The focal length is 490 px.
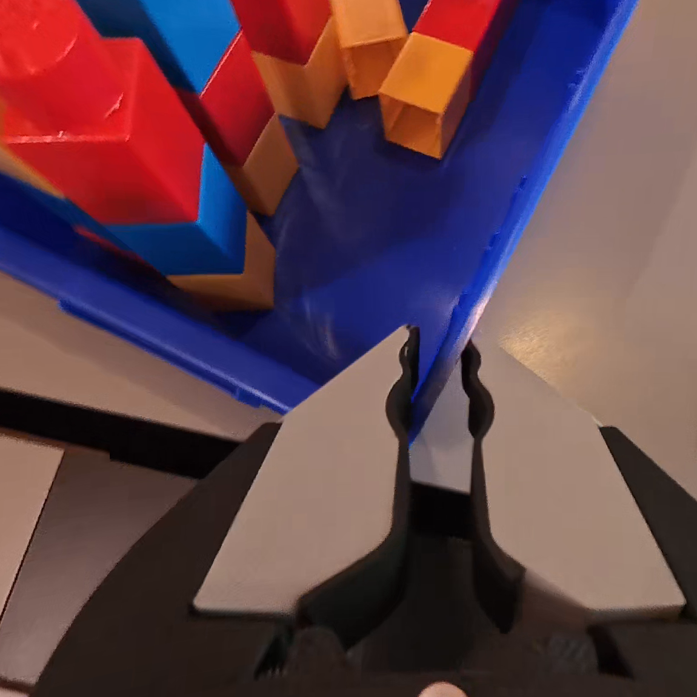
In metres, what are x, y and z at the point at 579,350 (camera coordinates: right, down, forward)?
(0.110, 0.002, 0.214)

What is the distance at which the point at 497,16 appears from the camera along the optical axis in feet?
0.764

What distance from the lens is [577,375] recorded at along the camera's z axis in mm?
211

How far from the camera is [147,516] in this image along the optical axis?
8.98 inches

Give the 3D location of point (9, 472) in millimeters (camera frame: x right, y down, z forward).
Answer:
(-143, 57, 245)

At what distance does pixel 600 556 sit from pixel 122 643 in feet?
0.206

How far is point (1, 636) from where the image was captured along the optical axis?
225mm

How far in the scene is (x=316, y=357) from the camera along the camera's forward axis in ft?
0.762

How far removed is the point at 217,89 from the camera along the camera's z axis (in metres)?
0.187

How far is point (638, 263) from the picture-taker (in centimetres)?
22.0

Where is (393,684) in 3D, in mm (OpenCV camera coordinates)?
(5, 36, 50)

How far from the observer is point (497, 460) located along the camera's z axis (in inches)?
3.26

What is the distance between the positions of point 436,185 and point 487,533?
8.24 inches

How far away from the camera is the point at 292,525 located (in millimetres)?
76
